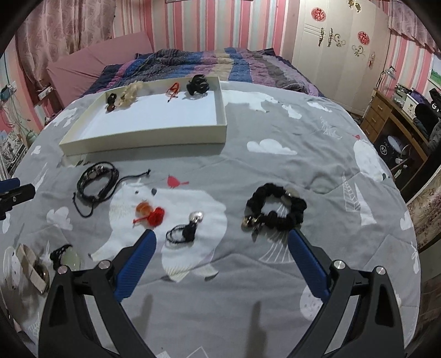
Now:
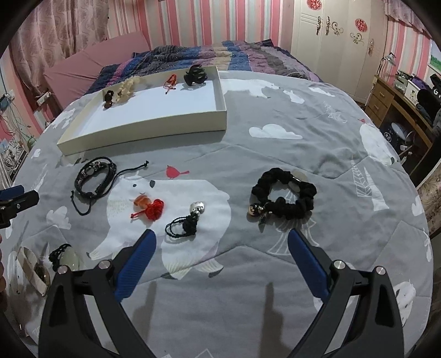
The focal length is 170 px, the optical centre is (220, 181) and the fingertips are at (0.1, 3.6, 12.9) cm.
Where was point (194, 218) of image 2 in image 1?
[193, 226]
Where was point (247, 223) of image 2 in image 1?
[241, 233]
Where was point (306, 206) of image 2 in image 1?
[296, 220]
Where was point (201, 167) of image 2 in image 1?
[200, 179]
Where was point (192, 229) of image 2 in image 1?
[191, 236]
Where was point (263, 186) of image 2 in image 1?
[257, 200]
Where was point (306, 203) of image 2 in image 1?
[296, 217]
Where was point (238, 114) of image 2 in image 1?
[238, 128]
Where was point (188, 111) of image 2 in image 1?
[189, 123]
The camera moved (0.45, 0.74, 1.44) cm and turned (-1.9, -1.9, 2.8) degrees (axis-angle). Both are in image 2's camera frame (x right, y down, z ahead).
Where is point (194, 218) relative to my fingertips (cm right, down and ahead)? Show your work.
Same point in image 1: (193, 226)
Lens distortion: small
With the camera's turn undone = (193, 226) rotated by (1.9, 1.9, -2.8) degrees = (201, 221)
Shift in x = 201 - 194 = 7 px, too small to triangulate
Estimated depth ≈ 15.5 cm
Right of the camera ≈ -2.5 cm
Down from the camera ≈ 3.5 cm
Offset = (right, down, depth) - fingertips = (-2.5, 3.5, 15.5) - (0.1, 3.6, 12.9) = (-2.6, -0.1, 2.6) cm
Between the fingers? no
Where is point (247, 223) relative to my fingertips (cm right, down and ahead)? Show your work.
Same point in image 1: (241, 233)
Lens distortion: small
With the camera's turn undone = (241, 233) rotated by (1.9, 1.9, -2.8) degrees = (249, 226)
Shift in y = 226 - 223 = 3 px, too small to triangulate
Estimated depth ≈ 15.9 cm
Right of the camera ≈ 2.5 cm
Down from the camera ≈ 4.1 cm
Offset = (right, down, depth) - fingertips = (2.5, 4.1, 15.9) - (0.1, 3.6, 12.9) = (2.4, 0.5, 3.0) cm
Between the fingers? no
